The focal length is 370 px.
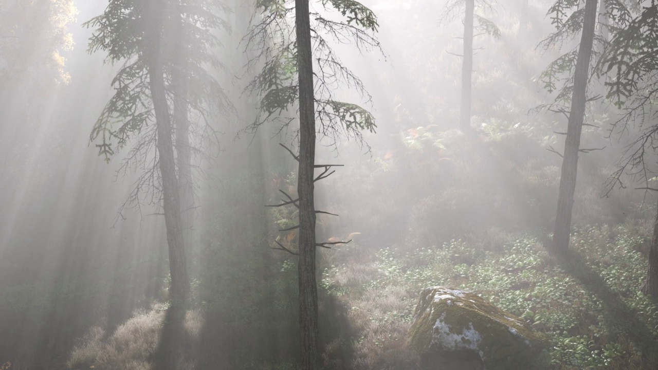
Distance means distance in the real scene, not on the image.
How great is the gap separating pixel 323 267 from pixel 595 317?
268 inches

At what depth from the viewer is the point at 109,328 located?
32.4ft

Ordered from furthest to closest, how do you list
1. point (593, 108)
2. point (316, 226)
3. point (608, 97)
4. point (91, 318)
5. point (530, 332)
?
1. point (593, 108)
2. point (316, 226)
3. point (91, 318)
4. point (608, 97)
5. point (530, 332)

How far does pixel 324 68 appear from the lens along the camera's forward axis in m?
26.0

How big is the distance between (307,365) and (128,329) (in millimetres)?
5378

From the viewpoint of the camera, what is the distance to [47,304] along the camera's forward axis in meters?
11.5

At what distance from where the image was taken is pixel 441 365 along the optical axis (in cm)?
684

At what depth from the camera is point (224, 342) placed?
27.9 ft

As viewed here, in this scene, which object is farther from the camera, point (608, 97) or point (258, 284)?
point (258, 284)

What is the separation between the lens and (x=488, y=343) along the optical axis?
6.48 metres

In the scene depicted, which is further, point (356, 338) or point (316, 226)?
point (316, 226)

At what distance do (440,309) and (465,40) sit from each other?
50.8ft

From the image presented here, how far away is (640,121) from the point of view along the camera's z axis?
14867 mm

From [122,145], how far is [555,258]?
1194 cm

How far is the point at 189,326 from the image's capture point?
9.22 meters

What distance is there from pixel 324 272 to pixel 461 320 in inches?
201

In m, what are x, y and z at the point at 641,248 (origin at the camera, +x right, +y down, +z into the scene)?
(7.79, 1.58, 9.11)

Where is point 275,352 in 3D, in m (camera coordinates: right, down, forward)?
(-1.17, 3.66, 7.98)

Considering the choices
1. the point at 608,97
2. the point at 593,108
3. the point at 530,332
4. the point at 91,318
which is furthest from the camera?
the point at 593,108

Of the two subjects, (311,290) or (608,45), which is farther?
(608,45)

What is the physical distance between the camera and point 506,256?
10.6 metres

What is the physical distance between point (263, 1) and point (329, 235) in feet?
27.9

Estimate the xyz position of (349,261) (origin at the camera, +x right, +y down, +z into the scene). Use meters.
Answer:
(0.67, 2.46, 11.73)
